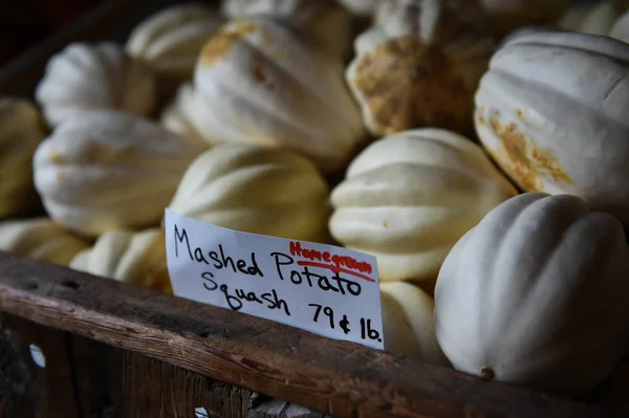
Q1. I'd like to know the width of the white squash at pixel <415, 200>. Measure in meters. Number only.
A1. 0.105

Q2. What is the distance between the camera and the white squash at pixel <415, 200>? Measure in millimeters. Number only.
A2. 555

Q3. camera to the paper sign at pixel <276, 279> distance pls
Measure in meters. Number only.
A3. 0.511

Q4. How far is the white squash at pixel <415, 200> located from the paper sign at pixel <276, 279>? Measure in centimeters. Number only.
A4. 10.4

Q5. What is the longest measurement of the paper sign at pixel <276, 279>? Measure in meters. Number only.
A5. 0.123

